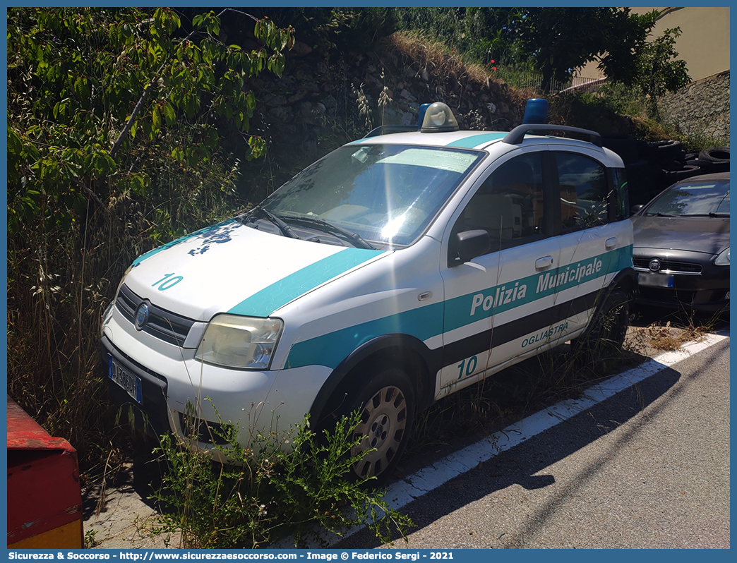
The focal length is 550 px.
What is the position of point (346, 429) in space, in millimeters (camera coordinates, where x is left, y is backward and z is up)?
(106, -2719, -731)

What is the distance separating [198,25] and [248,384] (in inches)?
104

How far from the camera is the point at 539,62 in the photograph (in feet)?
50.0

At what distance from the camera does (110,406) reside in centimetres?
334

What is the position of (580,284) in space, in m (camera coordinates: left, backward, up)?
(-1.62, -4.21, -0.02)

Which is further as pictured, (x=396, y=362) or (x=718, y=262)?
(x=718, y=262)

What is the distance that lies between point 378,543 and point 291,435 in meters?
0.68

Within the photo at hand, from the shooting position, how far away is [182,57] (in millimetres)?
3934

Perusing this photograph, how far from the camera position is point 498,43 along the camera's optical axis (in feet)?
51.5

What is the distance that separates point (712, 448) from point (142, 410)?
354cm

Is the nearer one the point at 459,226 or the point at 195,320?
the point at 195,320

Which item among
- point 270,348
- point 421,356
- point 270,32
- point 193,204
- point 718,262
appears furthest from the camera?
point 718,262

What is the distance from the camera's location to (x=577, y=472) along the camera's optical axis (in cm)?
329

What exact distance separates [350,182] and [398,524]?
216 cm

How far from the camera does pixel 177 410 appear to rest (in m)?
2.60

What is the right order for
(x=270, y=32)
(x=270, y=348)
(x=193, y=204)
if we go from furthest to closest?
(x=193, y=204)
(x=270, y=32)
(x=270, y=348)

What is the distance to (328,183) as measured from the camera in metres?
3.84

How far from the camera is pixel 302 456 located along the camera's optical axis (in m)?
2.57

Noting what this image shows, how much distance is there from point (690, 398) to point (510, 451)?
6.15 ft

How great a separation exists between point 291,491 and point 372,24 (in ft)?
26.8

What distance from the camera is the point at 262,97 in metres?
7.50

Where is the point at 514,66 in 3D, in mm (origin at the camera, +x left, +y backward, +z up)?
(-4172, -15672, 6123)

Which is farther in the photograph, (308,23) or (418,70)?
(418,70)
